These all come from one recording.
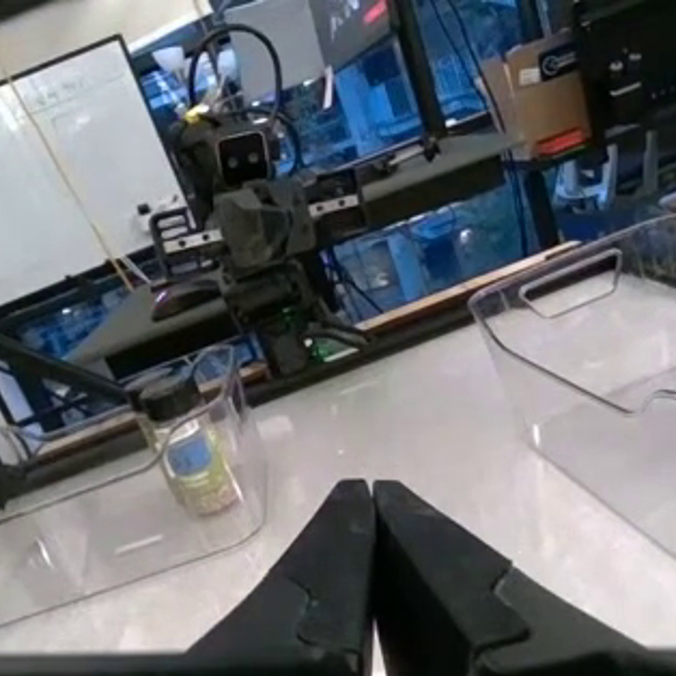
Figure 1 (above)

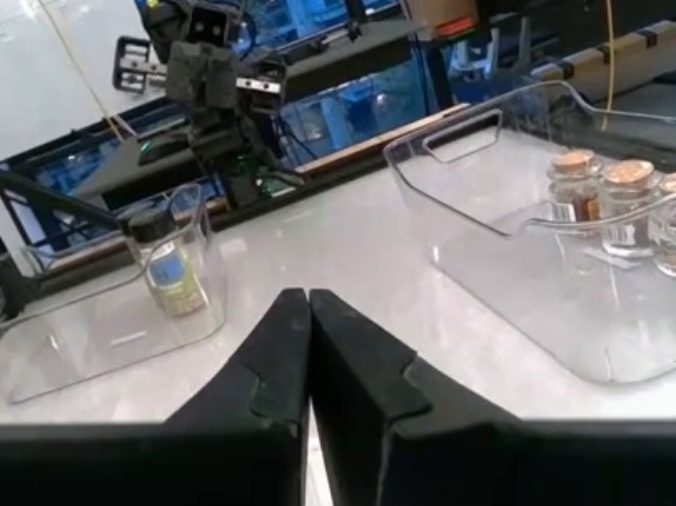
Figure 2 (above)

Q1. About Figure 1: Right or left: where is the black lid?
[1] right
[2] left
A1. 2

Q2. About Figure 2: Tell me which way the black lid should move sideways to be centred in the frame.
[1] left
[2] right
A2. 2

